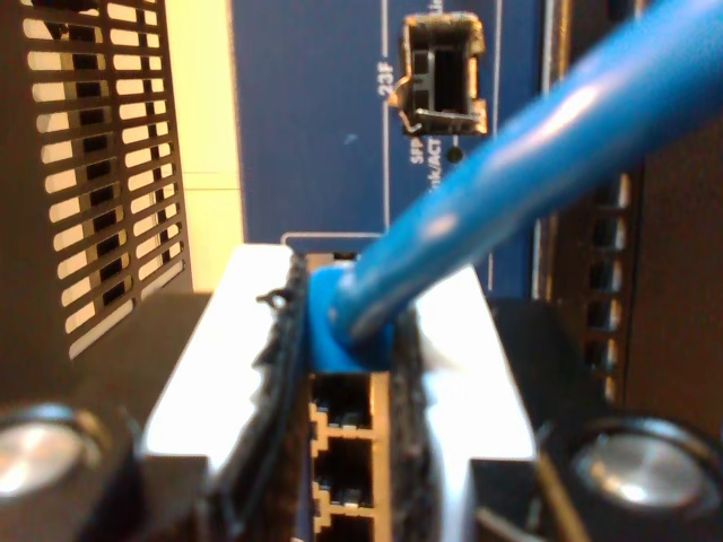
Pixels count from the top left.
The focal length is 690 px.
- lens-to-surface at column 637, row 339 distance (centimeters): 9
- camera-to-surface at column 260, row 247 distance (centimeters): 11
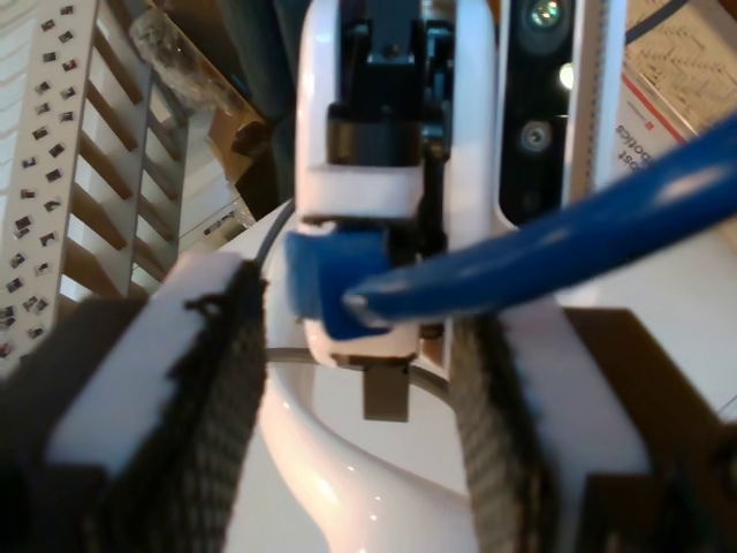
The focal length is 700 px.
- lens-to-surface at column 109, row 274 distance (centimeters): 283
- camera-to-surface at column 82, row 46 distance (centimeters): 256
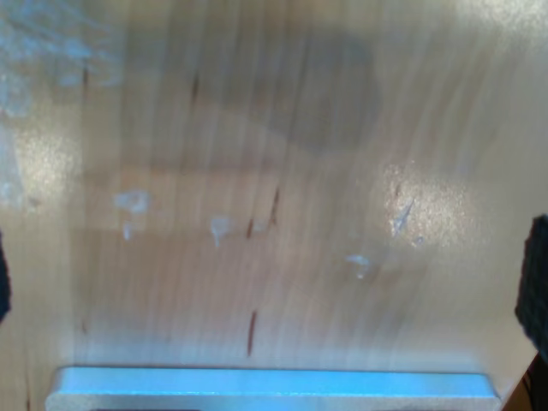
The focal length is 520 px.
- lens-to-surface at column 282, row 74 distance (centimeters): 10
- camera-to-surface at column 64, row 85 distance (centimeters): 10
